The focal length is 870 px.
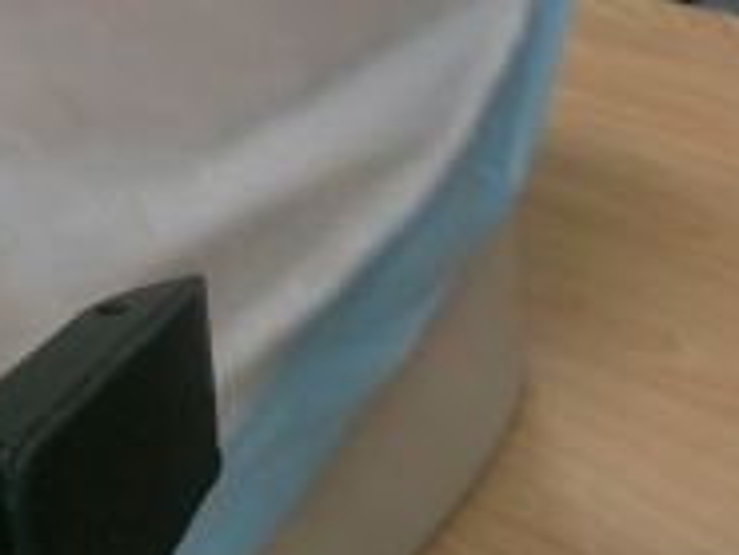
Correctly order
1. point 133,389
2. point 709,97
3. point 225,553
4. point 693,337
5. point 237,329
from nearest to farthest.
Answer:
point 133,389 → point 237,329 → point 225,553 → point 693,337 → point 709,97

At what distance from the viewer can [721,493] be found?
27.6cm

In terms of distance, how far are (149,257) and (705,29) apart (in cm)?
44.1

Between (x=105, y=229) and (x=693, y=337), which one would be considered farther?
(x=693, y=337)

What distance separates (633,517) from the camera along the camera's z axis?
10.94 inches

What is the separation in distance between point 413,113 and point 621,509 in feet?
0.560

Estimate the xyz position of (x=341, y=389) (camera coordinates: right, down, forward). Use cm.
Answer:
(-0.5, 2.4, 19.2)

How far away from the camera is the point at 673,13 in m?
0.515

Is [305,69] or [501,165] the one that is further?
[501,165]

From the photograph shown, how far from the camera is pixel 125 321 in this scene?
0.083 metres

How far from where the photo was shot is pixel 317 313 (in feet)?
0.564

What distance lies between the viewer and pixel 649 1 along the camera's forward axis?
0.531 m

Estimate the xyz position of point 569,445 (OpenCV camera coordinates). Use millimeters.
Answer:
(72, 60, 304)

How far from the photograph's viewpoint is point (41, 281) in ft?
0.476

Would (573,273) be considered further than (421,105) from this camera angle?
Yes

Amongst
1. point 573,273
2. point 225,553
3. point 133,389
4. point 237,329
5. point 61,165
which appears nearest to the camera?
point 133,389

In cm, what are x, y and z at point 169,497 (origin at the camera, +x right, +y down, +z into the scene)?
(-1.9, 2.1, 8.5)

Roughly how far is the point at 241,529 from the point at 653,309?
8.39 inches

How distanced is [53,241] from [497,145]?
95 millimetres

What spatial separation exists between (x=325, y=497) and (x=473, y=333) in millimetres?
67

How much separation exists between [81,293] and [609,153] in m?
0.329

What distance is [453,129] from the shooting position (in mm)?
178

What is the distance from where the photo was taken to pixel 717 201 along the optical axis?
0.380m
